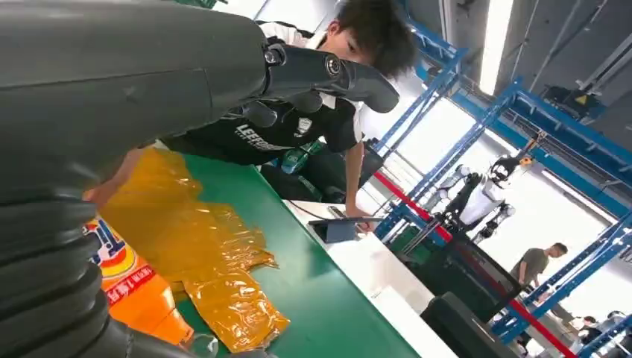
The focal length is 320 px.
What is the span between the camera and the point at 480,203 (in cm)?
233.3

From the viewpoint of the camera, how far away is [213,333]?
0.363m

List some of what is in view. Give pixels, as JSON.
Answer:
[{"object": "sheet", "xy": [209, 239]}]

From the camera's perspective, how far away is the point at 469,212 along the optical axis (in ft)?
7.726
